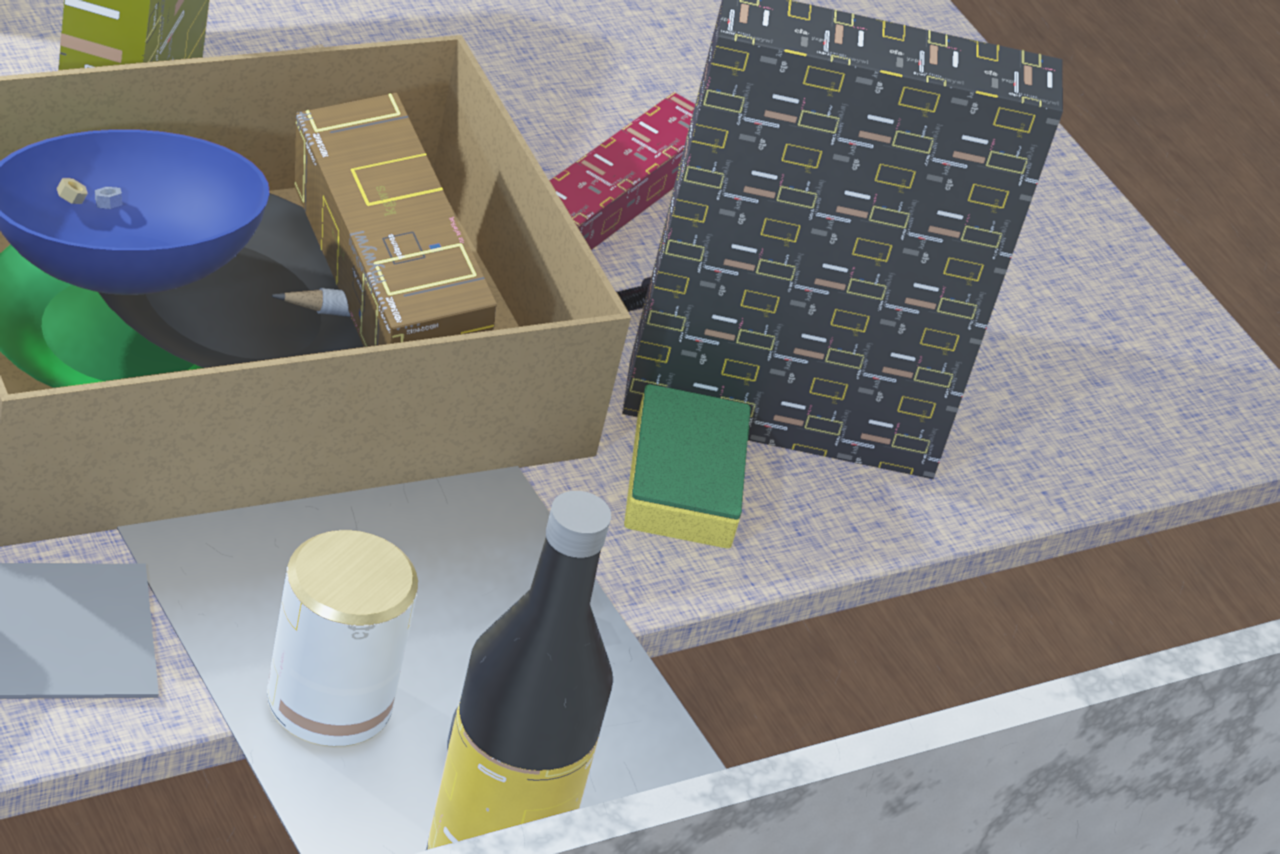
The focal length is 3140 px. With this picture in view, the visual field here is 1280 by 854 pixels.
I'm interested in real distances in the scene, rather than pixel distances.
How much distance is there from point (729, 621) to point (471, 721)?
371mm

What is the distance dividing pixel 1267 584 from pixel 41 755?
1634 mm

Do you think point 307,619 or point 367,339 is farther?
point 367,339

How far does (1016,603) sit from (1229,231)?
0.717 metres

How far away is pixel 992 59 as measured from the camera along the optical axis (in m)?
1.914

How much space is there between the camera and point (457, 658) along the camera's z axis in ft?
6.177

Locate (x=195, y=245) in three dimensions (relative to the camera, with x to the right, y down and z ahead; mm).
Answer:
(-267, -109, 1888)

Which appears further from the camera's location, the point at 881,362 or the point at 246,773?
the point at 246,773

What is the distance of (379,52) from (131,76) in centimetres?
17.4

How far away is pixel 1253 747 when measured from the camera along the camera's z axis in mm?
1681

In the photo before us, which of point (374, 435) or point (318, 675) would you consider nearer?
point (318, 675)

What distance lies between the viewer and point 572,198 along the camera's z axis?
2177mm

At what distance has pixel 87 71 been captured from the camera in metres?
2.043

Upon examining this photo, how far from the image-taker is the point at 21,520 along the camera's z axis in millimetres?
1872

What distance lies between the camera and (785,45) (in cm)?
188.1

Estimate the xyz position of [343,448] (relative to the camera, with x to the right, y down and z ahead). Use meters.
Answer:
(-0.183, 0.013, 1.941)

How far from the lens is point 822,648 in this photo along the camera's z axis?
9.532ft

